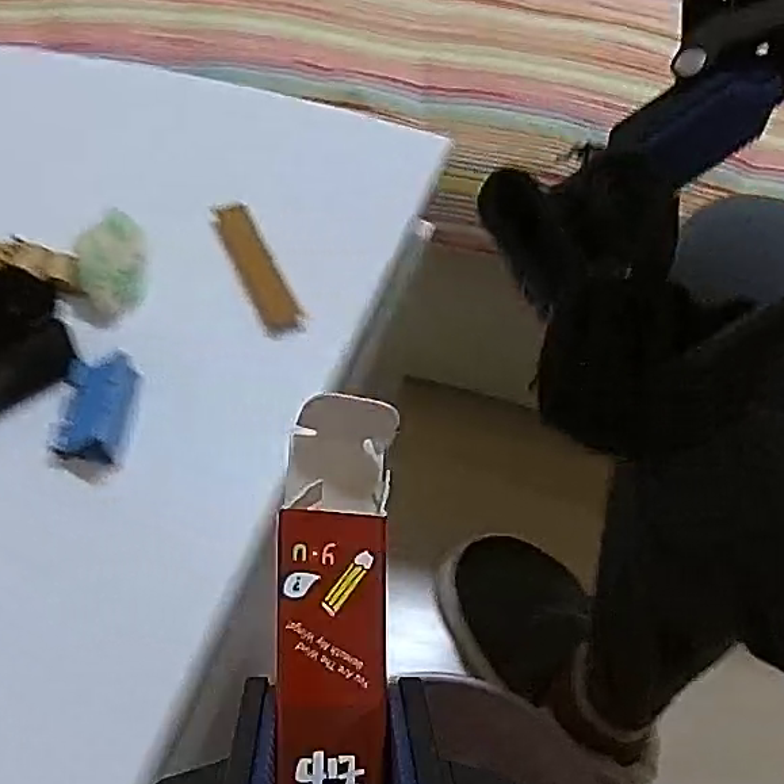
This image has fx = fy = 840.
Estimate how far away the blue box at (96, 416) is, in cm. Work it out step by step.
Actual span: about 3.9 cm
Opposite edges: (80, 473), (116, 351)
Span in pixels = sqrt((116 - 80)^2 + (473 - 351)^2) = 127 px
Depth = focal length * actual span / span in pixels = 840 * 3.9 / 127 = 25.8 cm
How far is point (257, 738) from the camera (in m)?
0.103
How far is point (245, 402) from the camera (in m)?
0.255
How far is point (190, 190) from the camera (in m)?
0.300
